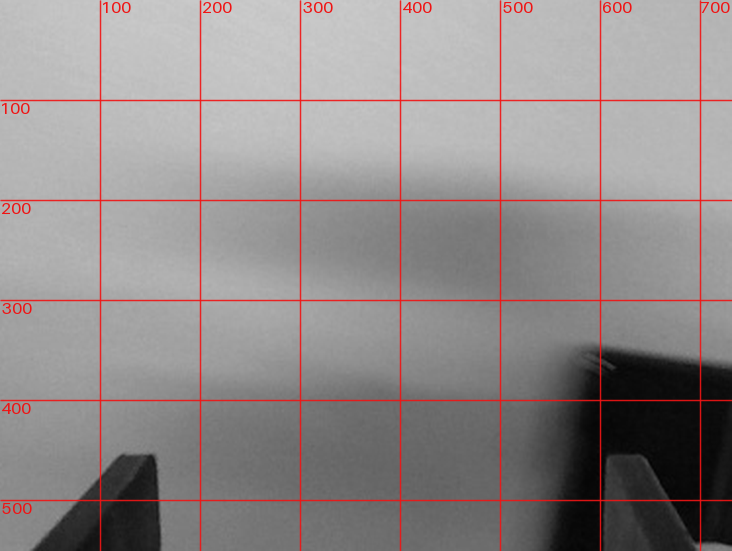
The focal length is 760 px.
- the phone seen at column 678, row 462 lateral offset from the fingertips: 3.8 in right.
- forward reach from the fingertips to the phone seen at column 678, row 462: 3.8 in.
